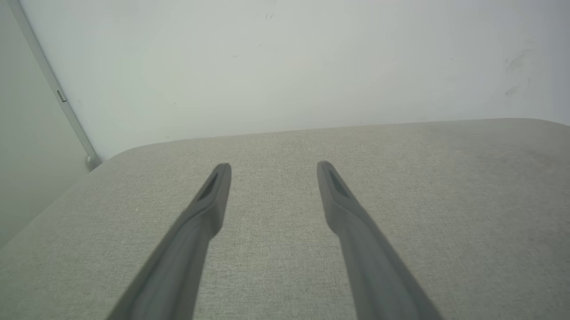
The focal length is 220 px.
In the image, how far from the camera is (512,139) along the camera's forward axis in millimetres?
407

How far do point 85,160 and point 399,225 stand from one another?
949 millimetres

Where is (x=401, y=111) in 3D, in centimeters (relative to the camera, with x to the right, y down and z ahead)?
(37.2, -13.6, 69.1)

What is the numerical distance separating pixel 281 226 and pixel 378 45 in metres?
0.583

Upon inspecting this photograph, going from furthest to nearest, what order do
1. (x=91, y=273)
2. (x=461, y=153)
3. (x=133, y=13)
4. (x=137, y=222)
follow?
(x=133, y=13) > (x=461, y=153) > (x=137, y=222) > (x=91, y=273)

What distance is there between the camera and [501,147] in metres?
0.376

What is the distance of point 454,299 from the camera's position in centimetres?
18.6

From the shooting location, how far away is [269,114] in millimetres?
686

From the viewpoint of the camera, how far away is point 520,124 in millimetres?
485

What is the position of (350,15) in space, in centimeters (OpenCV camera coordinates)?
(17.1, -36.7, 56.7)

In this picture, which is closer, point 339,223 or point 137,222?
point 339,223

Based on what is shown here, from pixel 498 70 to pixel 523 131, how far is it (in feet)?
1.025

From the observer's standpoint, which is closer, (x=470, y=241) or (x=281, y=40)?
(x=470, y=241)

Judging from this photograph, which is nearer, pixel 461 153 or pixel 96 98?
pixel 461 153

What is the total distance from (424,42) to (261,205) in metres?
0.647

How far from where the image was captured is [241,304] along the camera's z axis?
0.634 feet

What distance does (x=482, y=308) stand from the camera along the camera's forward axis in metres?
0.178

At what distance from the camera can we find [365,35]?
58.9cm

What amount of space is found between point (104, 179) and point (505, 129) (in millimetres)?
823

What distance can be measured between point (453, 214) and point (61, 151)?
97.8 cm

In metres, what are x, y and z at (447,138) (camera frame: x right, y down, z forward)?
(0.316, -0.030, 0.418)

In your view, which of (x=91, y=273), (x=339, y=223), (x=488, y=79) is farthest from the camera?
(x=488, y=79)

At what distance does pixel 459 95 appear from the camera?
2.197ft
